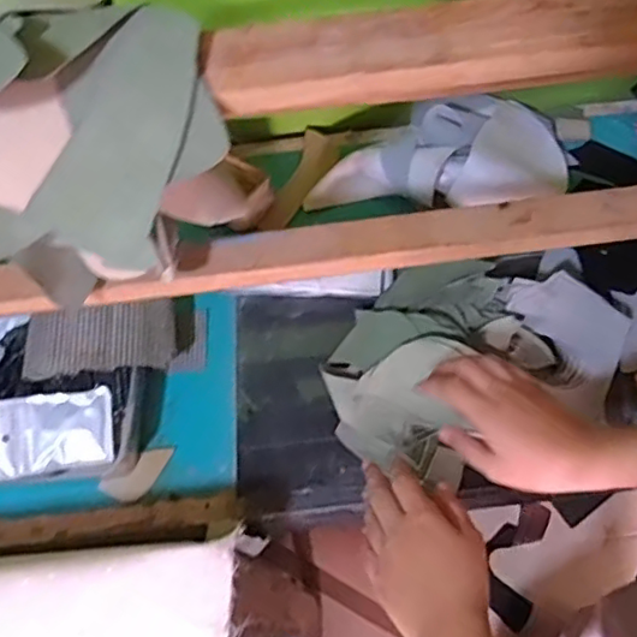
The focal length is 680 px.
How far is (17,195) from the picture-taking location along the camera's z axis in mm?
323

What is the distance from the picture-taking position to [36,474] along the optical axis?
2.143 feet

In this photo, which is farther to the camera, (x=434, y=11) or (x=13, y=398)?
(x=13, y=398)

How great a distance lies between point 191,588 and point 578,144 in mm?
623

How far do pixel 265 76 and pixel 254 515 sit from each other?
46.5 centimetres

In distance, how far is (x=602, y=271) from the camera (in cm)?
69.4

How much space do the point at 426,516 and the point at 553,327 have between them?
0.871 ft

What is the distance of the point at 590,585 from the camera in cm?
131.7

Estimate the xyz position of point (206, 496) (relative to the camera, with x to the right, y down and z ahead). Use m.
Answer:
(-0.104, 0.164, 0.685)

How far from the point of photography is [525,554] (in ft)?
4.485

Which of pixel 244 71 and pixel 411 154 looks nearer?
pixel 244 71

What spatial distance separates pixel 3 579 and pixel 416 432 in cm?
34.3

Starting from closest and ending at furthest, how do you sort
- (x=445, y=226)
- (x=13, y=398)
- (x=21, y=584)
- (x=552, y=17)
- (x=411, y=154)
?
(x=552, y=17)
(x=445, y=226)
(x=21, y=584)
(x=13, y=398)
(x=411, y=154)

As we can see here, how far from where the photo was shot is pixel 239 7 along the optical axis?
0.661 m

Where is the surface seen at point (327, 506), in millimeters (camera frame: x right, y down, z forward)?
(11, 171, 667)

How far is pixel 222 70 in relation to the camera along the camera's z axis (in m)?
0.321

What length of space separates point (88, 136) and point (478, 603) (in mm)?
355

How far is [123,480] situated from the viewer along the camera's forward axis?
27.48 inches

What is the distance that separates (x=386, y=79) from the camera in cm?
31.6

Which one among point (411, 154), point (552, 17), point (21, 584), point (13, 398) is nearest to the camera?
point (552, 17)

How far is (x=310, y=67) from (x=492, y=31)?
90mm

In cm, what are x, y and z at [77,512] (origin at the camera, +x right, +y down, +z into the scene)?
(-22.7, 17.9, 70.1)

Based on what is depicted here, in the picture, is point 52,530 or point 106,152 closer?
point 106,152
